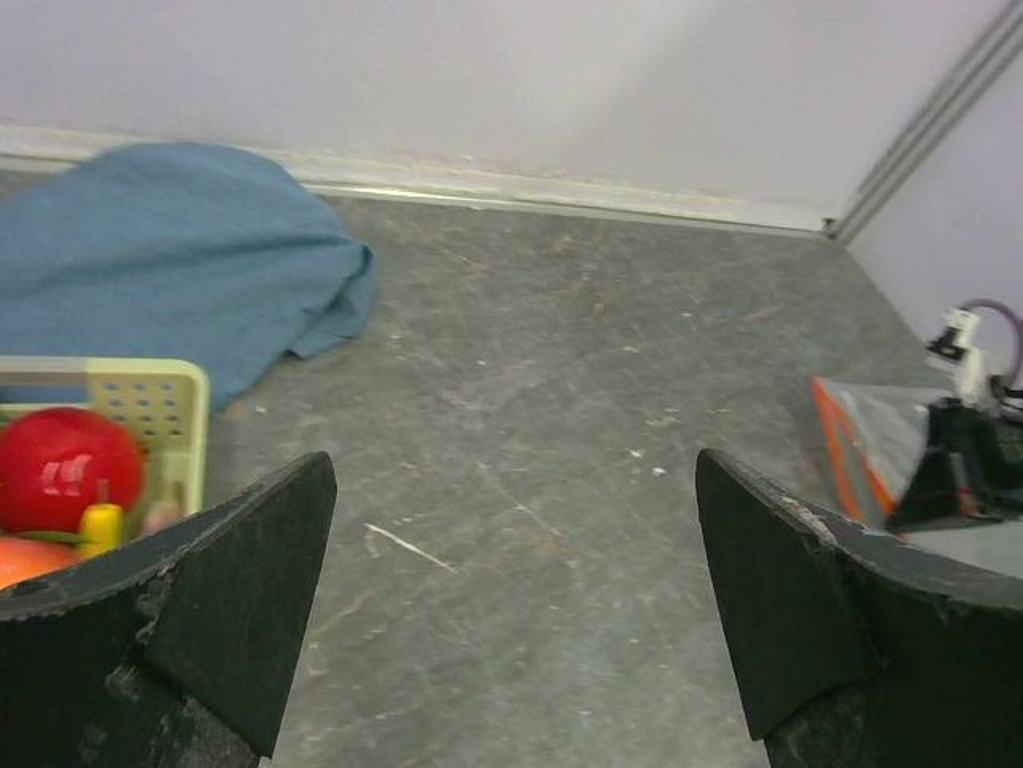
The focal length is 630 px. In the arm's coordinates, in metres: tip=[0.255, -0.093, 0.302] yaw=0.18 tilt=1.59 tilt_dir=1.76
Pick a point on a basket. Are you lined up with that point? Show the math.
Basket: at (157, 399)
Going straight down, the gripper lands at: (367, 729)
Offset right in the picture: about -0.159 m
Offset up in the picture: about 0.158 m
Picture right, in the arm's axes = (cos(yaw), sin(yaw)) = (cos(0.18), sin(0.18)) = (0.984, 0.179)
Picture up, in the arm's axes = (-sin(yaw), cos(yaw)) = (-0.179, 0.984)
Move = offset right * picture right + offset up * picture up = -0.159 * (0.984, 0.179) + 0.158 * (-0.179, 0.984) = (-0.185, 0.127) m
Target = tip + move = (0.255, -0.093) + (-0.185, 0.127) = (0.070, 0.034) m
Length of the move = sqrt((-0.185)^2 + 0.127^2) = 0.224 m
Lined up (within 0.02 m)? 0.224 >= 0.02, so no
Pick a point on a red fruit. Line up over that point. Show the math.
Red fruit: at (69, 460)
Going straight down, the gripper lands at: (367, 729)
Offset right in the picture: about -0.182 m
Offset up in the picture: about 0.103 m
Picture right, in the arm's axes = (cos(yaw), sin(yaw)) = (cos(0.18), sin(0.18)) = (0.984, 0.179)
Picture up, in the arm's axes = (-sin(yaw), cos(yaw)) = (-0.179, 0.984)
Move = offset right * picture right + offset up * picture up = -0.182 * (0.984, 0.179) + 0.103 * (-0.179, 0.984) = (-0.198, 0.069) m
Target = tip + move = (0.255, -0.093) + (-0.198, 0.069) = (0.057, -0.024) m
Length of the move = sqrt((-0.198)^2 + 0.069^2) = 0.210 m
Lined up to begin with (within 0.02 m)? 0.210 >= 0.02, so no
